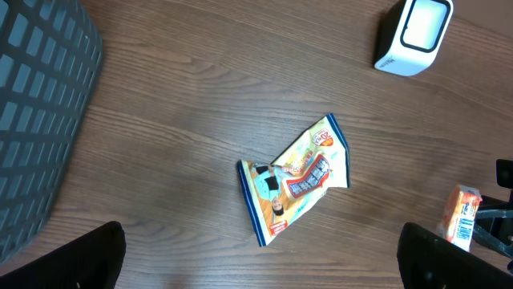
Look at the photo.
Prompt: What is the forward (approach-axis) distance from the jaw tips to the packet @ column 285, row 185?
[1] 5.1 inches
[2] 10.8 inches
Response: [2]

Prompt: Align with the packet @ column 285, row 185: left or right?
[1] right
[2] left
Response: [1]

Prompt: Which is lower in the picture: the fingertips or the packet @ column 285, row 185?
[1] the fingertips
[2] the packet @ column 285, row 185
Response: [1]

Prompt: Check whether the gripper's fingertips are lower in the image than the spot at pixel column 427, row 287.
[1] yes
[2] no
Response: [2]

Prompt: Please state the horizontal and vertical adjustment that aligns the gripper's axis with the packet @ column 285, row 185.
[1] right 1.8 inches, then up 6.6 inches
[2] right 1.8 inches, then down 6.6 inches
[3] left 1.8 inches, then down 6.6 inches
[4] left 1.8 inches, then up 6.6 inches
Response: [2]

